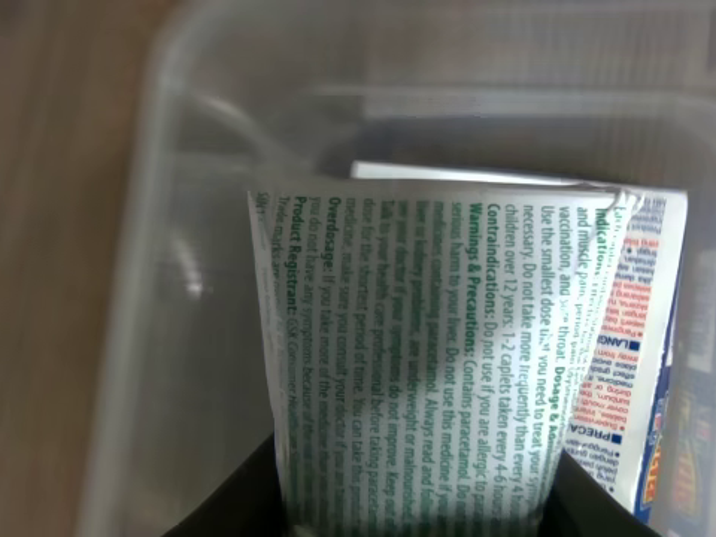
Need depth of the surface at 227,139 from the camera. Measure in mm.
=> 227
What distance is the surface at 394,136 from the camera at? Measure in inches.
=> 7.7
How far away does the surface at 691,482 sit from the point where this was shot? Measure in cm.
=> 14.8
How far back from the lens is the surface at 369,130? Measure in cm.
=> 20.1
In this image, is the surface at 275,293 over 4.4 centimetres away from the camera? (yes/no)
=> Yes
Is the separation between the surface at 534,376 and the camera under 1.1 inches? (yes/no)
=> No
